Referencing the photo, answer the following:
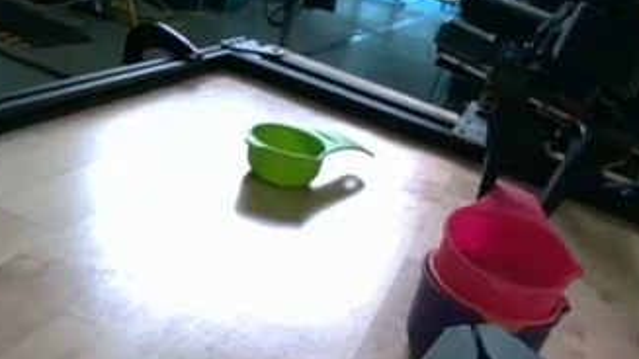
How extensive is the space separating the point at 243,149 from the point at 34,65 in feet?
10.100

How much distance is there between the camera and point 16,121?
0.533 m

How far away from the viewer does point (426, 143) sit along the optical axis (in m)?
0.778

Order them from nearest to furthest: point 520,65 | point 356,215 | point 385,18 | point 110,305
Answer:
point 110,305 < point 520,65 < point 356,215 < point 385,18

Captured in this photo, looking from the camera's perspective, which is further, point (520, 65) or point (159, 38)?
point (159, 38)

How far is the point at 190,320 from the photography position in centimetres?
35.8

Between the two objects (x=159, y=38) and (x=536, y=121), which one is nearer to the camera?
(x=536, y=121)

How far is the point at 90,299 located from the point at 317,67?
23.33 inches

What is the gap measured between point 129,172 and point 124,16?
14.239 feet

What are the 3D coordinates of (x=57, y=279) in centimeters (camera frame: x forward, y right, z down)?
(36.7, -14.2, 5.7)

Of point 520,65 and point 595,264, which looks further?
point 595,264

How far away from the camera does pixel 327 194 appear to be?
0.562 m

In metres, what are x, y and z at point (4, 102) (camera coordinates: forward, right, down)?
(0.534, -0.238, -0.057)

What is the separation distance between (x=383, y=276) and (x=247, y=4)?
4.827 metres

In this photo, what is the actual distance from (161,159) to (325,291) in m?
0.206

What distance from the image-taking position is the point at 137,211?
18.11 inches

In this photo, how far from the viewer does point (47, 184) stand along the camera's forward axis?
1.526ft

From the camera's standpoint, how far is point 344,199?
56.3 cm

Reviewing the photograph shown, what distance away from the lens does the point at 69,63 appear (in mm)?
3524

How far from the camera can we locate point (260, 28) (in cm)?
452.0

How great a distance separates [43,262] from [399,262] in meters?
0.237

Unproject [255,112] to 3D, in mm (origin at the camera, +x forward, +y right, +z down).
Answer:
(723, -67, -72)

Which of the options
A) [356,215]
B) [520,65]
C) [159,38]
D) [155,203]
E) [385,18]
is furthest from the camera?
[385,18]
